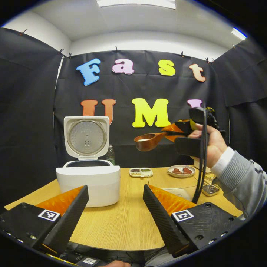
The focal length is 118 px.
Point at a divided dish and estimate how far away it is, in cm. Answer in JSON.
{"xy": [141, 172], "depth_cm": 74.6}
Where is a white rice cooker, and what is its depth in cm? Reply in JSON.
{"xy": [88, 181], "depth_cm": 32.9}
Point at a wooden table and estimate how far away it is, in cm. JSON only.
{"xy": [121, 222], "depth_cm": 26.8}
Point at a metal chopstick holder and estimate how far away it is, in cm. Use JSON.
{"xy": [210, 188], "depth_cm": 36.5}
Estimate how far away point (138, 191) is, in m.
0.49
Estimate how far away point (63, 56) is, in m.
0.97
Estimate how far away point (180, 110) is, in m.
0.94
